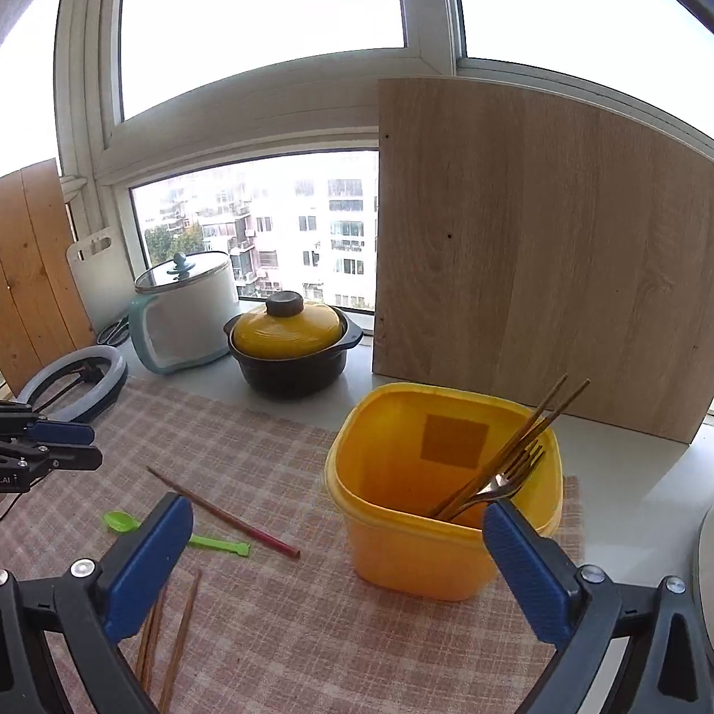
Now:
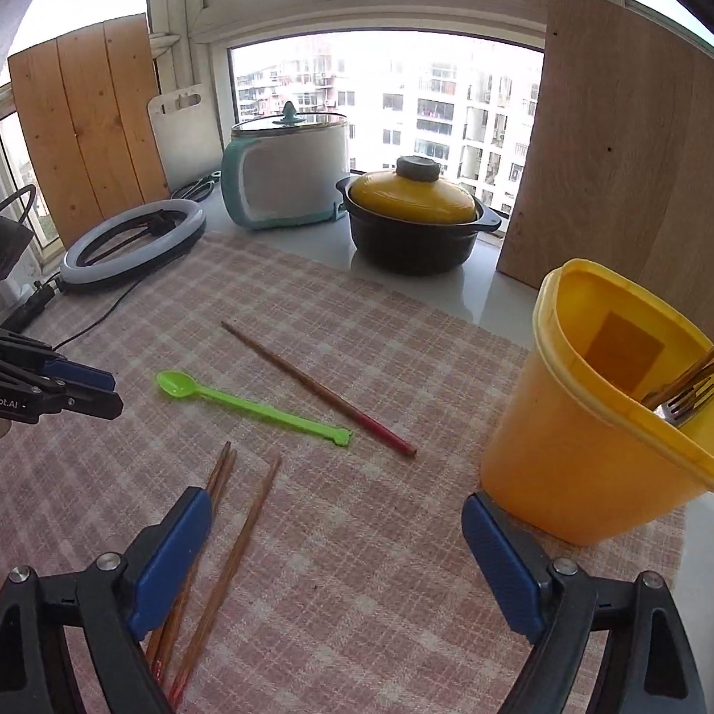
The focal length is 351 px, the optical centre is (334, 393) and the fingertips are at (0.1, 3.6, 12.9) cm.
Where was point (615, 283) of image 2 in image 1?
[423, 392]
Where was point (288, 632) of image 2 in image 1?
[224, 693]
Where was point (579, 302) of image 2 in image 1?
[395, 417]
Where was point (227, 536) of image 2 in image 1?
[172, 630]
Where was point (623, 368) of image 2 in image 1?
[460, 453]
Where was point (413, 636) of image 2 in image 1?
[317, 688]
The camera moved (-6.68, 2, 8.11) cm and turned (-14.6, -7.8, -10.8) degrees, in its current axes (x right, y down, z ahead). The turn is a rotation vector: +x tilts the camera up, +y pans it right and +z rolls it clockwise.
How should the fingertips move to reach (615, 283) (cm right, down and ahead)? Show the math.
Same point in image 1: (423, 392)
Lens distortion: too large to triangulate
Depth by eye ≈ 15.3 cm
Right of the camera ≈ 17.0 cm
Down from the camera ≈ -6.7 cm
From the fingertips = (right, down, depth) − fingertips = (17.0, -6.7, 15.3) − (0.1, 3.6, 12.9) = (16.9, -10.3, 2.4) cm
Would the fingertips close on that exact spot? no
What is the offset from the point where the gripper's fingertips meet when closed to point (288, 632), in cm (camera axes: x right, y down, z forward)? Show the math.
Same point in image 1: (224, 693)
Lens distortion: too large to triangulate
Depth by eye ≈ 17.4 cm
Right of the camera ≈ -2.8 cm
Down from the camera ≈ 14.3 cm
From the fingertips = (right, down, depth) − fingertips = (-2.8, 14.3, 17.4) − (0.1, 3.6, 12.9) = (-2.9, 10.7, 4.5) cm
Would the fingertips close on that exact spot? no
